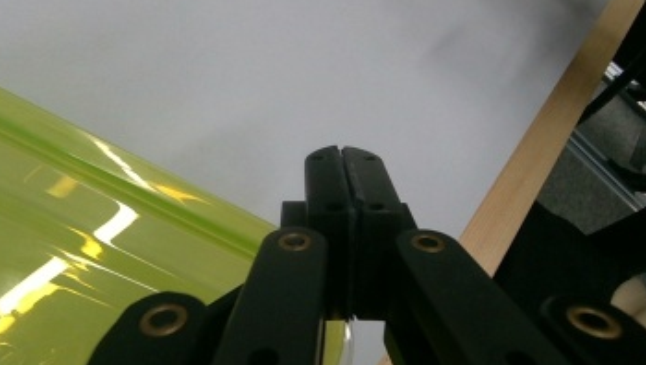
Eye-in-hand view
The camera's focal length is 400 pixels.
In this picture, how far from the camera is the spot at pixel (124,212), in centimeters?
13.8 centimeters.
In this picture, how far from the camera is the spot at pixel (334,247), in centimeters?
8.5 centimeters.
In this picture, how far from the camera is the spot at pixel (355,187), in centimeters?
9.3 centimeters.
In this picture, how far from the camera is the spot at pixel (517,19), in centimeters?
25.7 centimeters.
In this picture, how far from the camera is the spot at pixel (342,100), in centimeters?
18.8 centimeters.
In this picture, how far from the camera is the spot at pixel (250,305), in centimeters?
6.1 centimeters.
